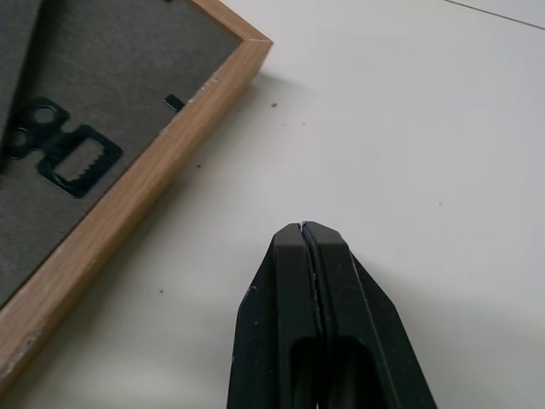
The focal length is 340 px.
From the lens, the spot at pixel (x=175, y=290) is about 11.2 cm away.
The z-distance from the camera to the spot at pixel (x=163, y=54) is 12.3 cm.
A straight line from the spot at pixel (x=121, y=55) to the spot at pixel (x=220, y=70) would be 3.6 cm long.
The depth at the spot at pixel (x=121, y=55) is 11.6 cm.
The vector from the spot at pixel (x=106, y=319) to the spot at pixel (x=164, y=222) has a length of 3.6 cm.
A string stretched from the spot at pixel (x=163, y=54) to the spot at pixel (x=34, y=113) would measure 4.8 cm.
The estimated depth of the spot at pixel (x=106, y=319) from the camera is 10.4 cm.
Of the spot at pixel (x=220, y=70) and the spot at pixel (x=34, y=113), the one in front from the camera's view is the spot at pixel (x=34, y=113).
